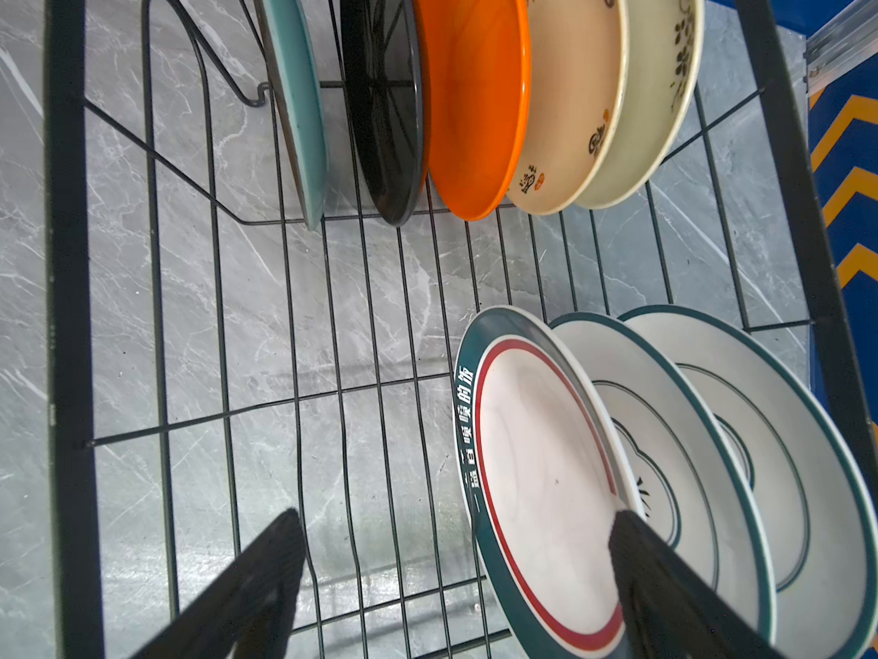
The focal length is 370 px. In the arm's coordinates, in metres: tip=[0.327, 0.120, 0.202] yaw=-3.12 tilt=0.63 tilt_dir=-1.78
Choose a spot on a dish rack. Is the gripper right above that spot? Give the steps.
Dish rack: at (71, 111)
Going straight down, the gripper lands at: (417, 428)
Error right in the image ≈ -0.131 m
Error up in the image ≈ 0.124 m
Image right, in the arm's axes = (cos(yaw), sin(yaw)) = (cos(-3.12), sin(-3.12)) = (-1.000, -0.022)
Image up, in the arm's axes = (-sin(yaw), cos(yaw)) = (0.022, -1.000)
Move = error right × image right + error up × image up = -0.131 × (-1.000, -0.022) + 0.124 × (0.022, -1.000) = (0.134, -0.121) m
Target = tip + move = (0.327, 0.120) + (0.134, -0.121) = (0.461, -0.001) m
Length of the move = √(0.134² + (-0.121)²) = 0.181 m
Lined up (within 0.02 m)? 0.181 ≥ 0.02, so no
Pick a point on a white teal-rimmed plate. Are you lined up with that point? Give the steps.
White teal-rimmed plate: at (806, 484)
Going straight down, the gripper lands at: (417, 428)
Error right in the image ≈ 0.160 m
Error up in the image ≈ -0.007 m
Image right, in the arm's axes = (cos(yaw), sin(yaw)) = (cos(-3.12), sin(-3.12)) = (-1.000, -0.022)
Image up, in the arm's axes = (-sin(yaw), cos(yaw)) = (0.022, -1.000)
Move = error right × image right + error up × image up = 0.160 × (-1.000, -0.022) + (-0.007) × (0.022, -1.000) = (-0.160, 0.003) m
Target = tip + move = (0.327, 0.120) + (-0.160, 0.003) = (0.167, 0.123) m
Length of the move = √((-0.160)² + 0.003²) = 0.160 m
Lined up (within 0.02 m)? 0.160 ≥ 0.02, so no
